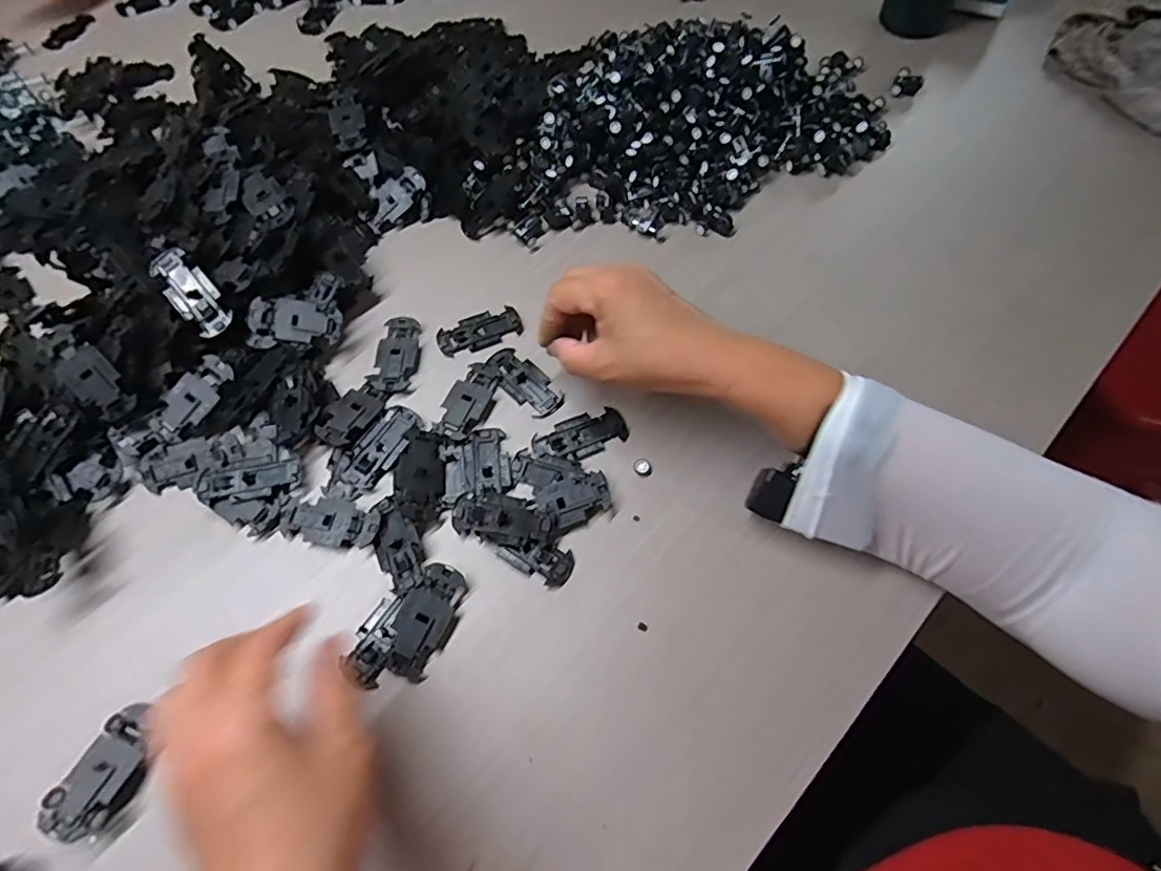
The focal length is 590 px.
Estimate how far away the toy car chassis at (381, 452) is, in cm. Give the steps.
Endpoints: (410, 409), (328, 495)
Actual size ≈ 8.2 cm
Size in the image = √((410 - 328)² + (495 - 409)²) = 119 px
Depth = focal length × actual size / size in the image = 590 × 8.2 / 119 = 40.7 cm
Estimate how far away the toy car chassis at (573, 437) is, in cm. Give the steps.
Endpoints: (534, 453), (623, 417)
Actual size ≈ 6.7 cm
Size in the image = √((623 - 534)² + (453 - 417)²) = 96 px
Depth = focal length × actual size / size in the image = 590 × 6.7 / 96 = 41.2 cm
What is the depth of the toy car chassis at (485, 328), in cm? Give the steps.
Endpoints: (438, 346), (521, 318)
Actual size ≈ 6.8 cm
Size in the image = √((521 - 438)² + (346 - 318)²) = 88 px
Depth = focal length × actual size / size in the image = 590 × 6.8 / 88 = 45.6 cm
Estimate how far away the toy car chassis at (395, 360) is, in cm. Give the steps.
Endpoints: (410, 317), (386, 394)
Actual size ≈ 6.1 cm
Size in the image = √((410 - 386)² + (394 - 317)²) = 81 px
Depth = focal length × actual size / size in the image = 590 × 6.1 / 81 = 44.4 cm
